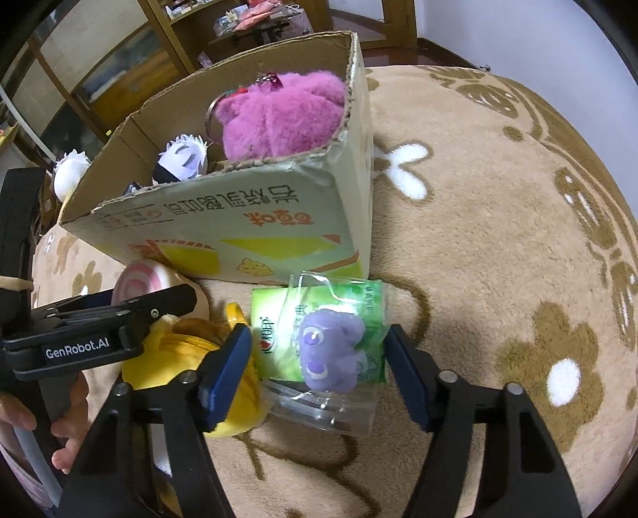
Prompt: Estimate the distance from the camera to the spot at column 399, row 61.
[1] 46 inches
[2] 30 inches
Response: 1

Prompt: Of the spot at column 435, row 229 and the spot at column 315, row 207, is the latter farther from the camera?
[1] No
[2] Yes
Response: 1

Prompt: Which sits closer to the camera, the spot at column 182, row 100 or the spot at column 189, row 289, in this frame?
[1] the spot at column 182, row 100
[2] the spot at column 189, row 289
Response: 2

